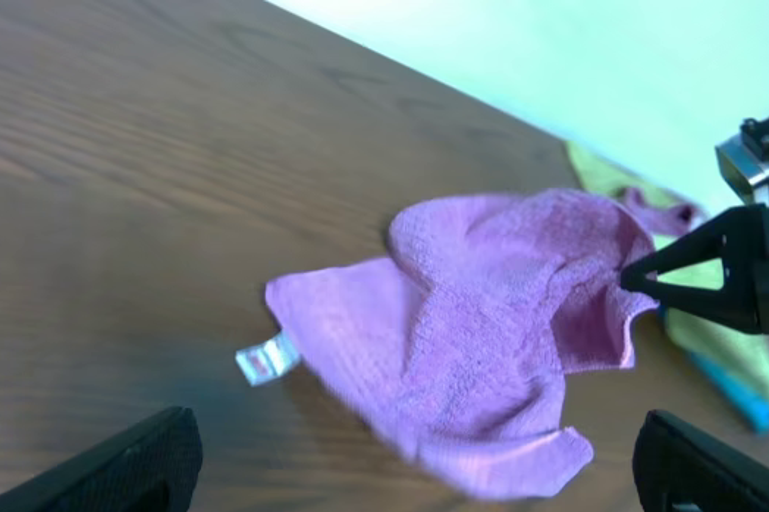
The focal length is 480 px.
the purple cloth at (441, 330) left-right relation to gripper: right
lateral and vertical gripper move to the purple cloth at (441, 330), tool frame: 2.1 cm right and 12.6 cm down
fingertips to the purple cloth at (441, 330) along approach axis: 22.4 cm
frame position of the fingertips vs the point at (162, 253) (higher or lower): lower
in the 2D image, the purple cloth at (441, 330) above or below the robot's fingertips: above
